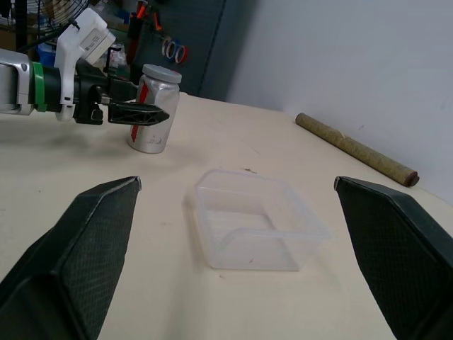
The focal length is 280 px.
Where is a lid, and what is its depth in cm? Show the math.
Location: (154, 71)
Edges: (143, 67), (180, 79)
Size in the image = sqrt((180 - 143)^2 + (79 - 67)^2) = 39 px
Real size ≈ 4.9 cm
Distance from the camera = focal length * real size / size in the image = 280 * 4.9 / 39 = 35.2 cm
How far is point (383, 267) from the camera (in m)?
0.073
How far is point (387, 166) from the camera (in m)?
0.656
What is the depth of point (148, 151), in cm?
40.3
